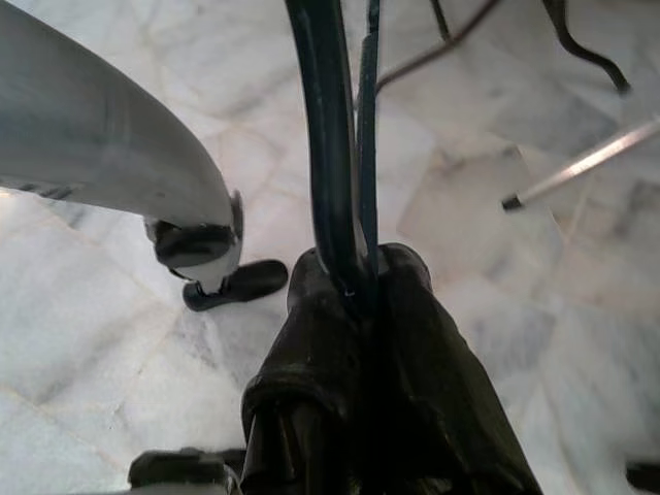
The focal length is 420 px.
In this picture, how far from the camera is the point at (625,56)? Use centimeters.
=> Around 98.3 cm.
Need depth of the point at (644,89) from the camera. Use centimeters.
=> Around 94.7 cm.
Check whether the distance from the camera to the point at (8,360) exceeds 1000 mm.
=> No.
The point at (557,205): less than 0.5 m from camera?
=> No.
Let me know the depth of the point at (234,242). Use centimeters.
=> Around 47.1 cm.
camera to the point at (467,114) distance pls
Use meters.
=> Around 0.931 m.
